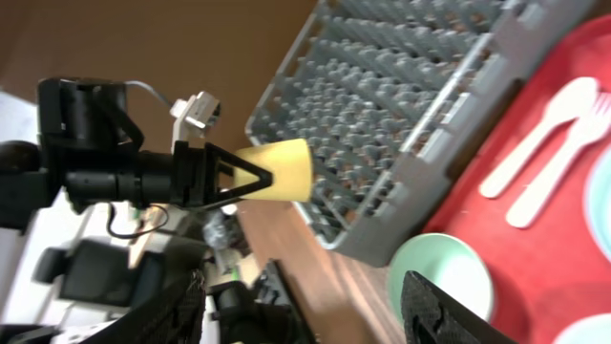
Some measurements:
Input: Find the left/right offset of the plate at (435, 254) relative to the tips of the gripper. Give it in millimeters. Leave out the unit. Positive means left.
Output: -162
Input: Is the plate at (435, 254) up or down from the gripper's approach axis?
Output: down
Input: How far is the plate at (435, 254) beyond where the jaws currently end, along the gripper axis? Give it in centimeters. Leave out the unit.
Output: 23.2
